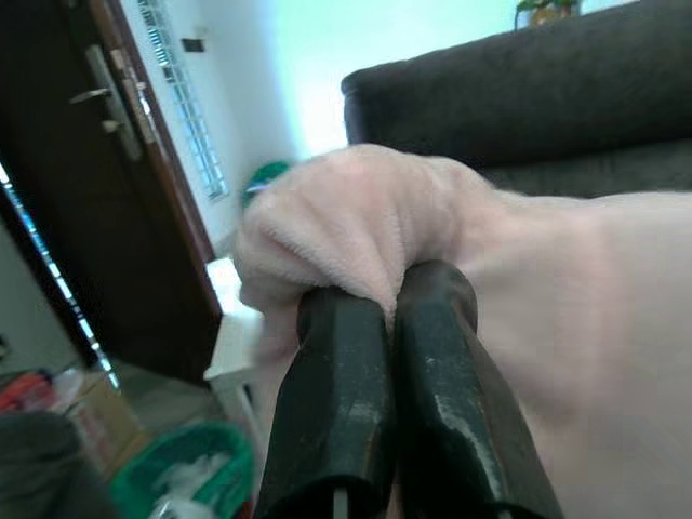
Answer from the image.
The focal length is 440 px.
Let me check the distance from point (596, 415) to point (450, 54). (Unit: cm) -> 77.9 centimetres.
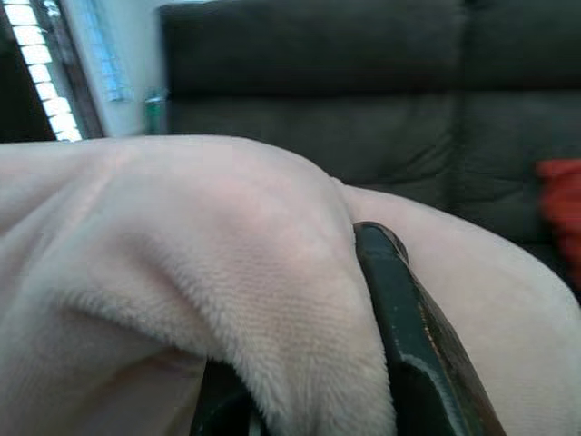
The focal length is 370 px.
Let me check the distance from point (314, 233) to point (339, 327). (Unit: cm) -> 1.6 centimetres.
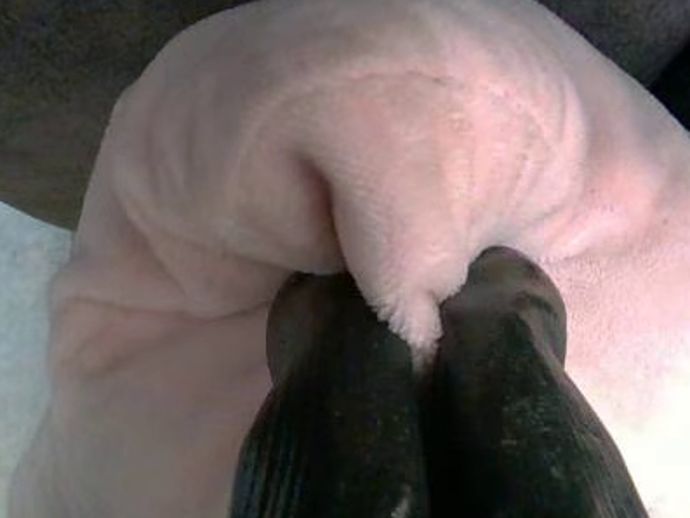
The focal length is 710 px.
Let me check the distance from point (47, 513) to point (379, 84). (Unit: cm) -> 11.0 centimetres.
